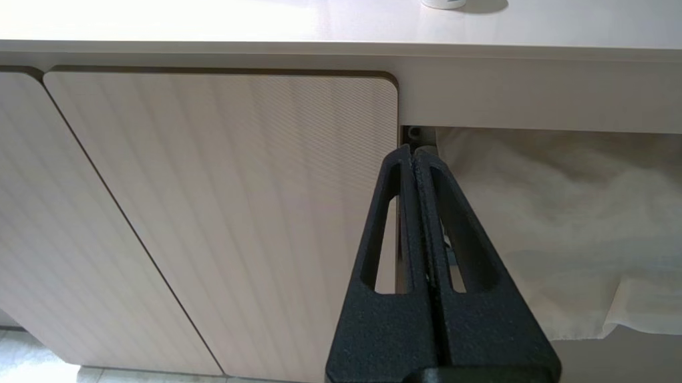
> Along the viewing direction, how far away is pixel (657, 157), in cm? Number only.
66.3
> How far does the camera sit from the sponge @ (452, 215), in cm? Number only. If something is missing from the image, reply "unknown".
unknown
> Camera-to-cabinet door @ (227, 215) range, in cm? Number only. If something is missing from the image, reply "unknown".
63.5
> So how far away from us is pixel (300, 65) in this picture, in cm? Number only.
45.6
